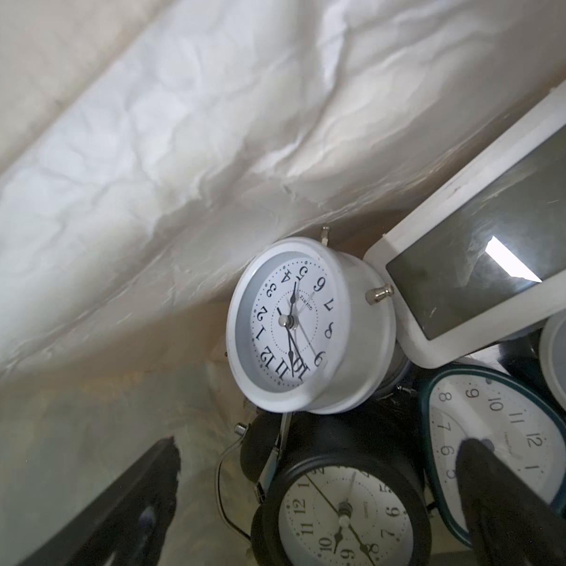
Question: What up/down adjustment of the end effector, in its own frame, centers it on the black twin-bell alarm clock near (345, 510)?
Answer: Down by 8.4 centimetres.

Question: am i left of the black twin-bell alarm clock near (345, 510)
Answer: Yep.

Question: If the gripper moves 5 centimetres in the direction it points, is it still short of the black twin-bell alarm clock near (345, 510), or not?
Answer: Nope.

